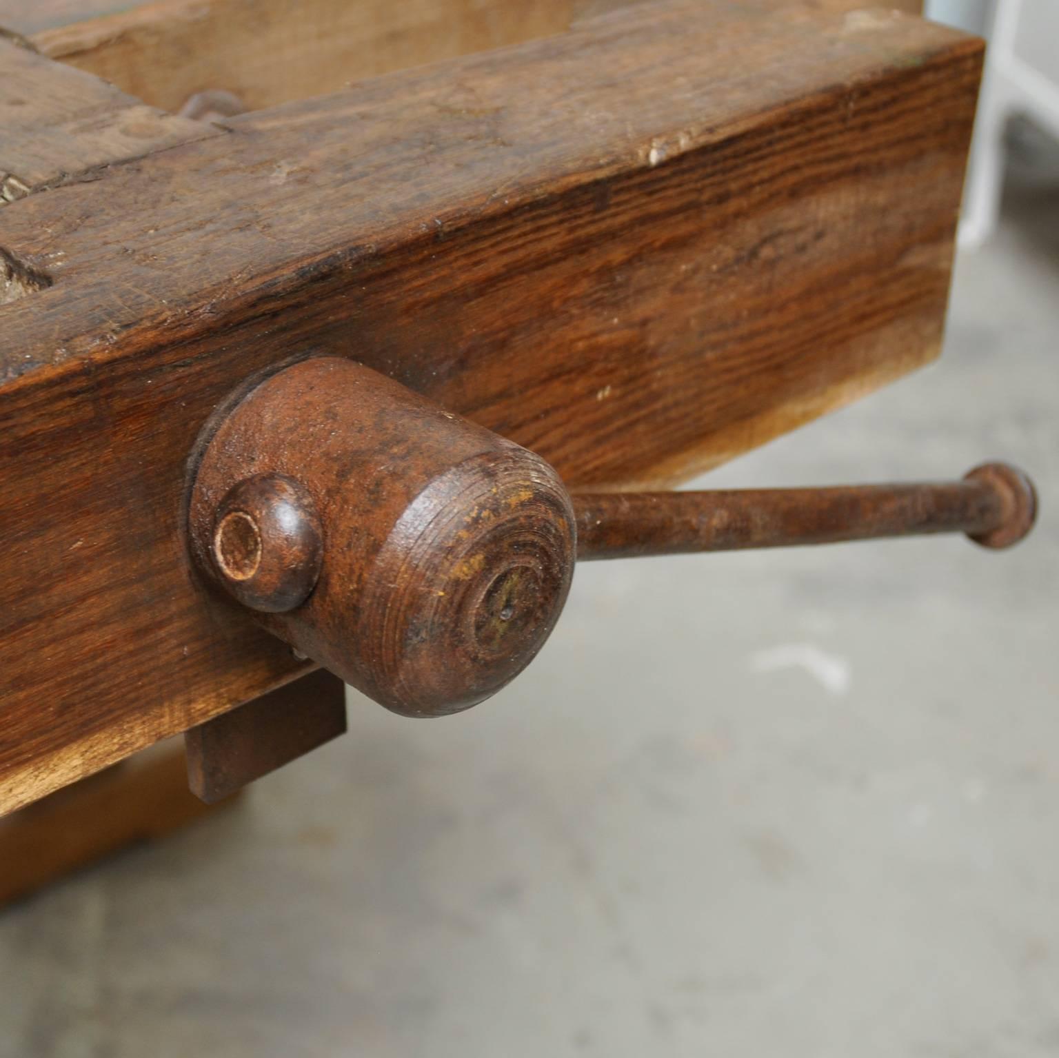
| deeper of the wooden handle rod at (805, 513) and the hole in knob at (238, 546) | The wooden handle rod. |
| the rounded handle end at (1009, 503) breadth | 27 mm. |
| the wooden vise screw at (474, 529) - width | 67 mm. |
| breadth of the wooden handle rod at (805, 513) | 16 mm. |
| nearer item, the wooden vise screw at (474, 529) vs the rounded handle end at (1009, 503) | The wooden vise screw. |
